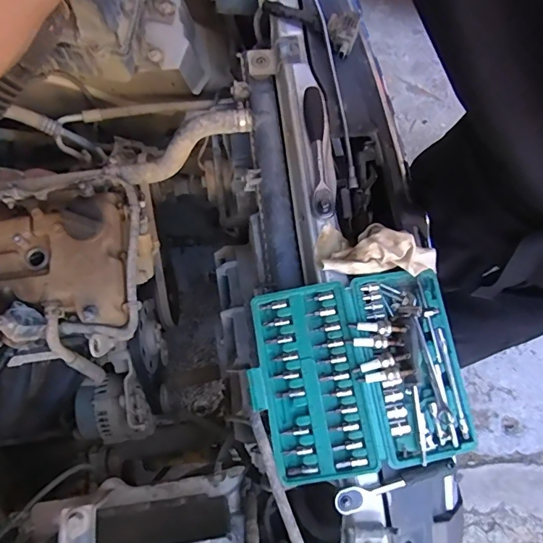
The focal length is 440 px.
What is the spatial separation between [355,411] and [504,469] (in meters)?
1.270

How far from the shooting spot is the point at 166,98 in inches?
37.70

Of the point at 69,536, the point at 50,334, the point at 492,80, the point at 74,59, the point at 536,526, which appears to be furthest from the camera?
the point at 536,526

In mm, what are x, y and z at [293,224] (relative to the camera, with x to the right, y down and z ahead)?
(32, -69, 646)

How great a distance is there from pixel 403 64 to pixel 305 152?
5.715 ft

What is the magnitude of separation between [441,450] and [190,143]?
0.559m

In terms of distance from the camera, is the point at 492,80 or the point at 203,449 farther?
the point at 203,449

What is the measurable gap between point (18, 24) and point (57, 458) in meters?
0.922

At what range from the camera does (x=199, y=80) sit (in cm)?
95.5

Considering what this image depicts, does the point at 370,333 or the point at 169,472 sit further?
the point at 169,472

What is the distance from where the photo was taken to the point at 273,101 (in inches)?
27.48

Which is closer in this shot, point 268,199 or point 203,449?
point 268,199

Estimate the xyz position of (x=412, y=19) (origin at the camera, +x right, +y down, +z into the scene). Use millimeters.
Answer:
(688, -1229, 2149)

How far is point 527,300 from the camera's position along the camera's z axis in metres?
0.637

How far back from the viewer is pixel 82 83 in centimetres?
91.2

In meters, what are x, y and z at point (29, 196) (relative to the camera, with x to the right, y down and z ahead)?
(-0.386, -0.119, 0.701)

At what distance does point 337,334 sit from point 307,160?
254 mm

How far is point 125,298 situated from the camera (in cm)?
67.3

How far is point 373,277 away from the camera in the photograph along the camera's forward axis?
1.897ft

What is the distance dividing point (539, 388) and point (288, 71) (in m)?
1.468

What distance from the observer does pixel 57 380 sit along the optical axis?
2.360ft

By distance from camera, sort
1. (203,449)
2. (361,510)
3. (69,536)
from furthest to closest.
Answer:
(203,449) → (361,510) → (69,536)

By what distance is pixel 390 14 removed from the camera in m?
2.155
